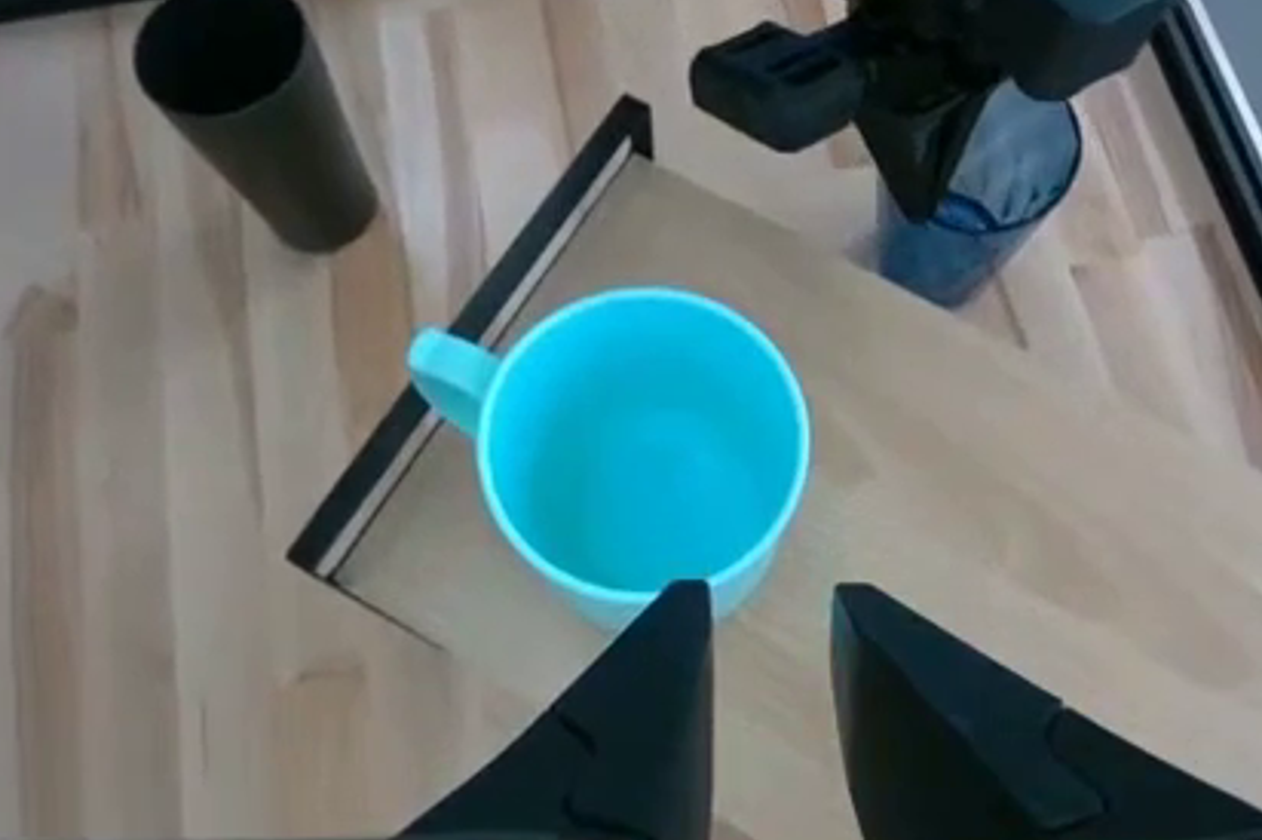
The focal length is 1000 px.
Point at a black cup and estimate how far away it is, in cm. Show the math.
Location: (231, 68)
Opposite edges: (211, 165), (323, 60)
Span in the image = √((323 − 211)² + (165 − 60)²) = 154 px
Real span ≈ 7.1 cm
Distance from the camera = focal length × real span / span in the image = 1000 × 7.1 / 154 = 46.1 cm
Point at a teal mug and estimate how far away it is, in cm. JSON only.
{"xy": [632, 415], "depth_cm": 32.7}
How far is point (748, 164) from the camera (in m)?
0.566
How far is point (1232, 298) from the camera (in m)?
0.541
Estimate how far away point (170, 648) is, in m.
0.478
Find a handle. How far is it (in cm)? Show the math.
Location: (448, 363)
Opposite edges: (407, 366), (485, 393)
Span in the image = √((485 − 407)² + (393 − 366)²) = 83 px
Real span ≈ 2.4 cm
Distance from the camera = focal length × real span / span in the image = 1000 × 2.4 / 83 = 28.9 cm
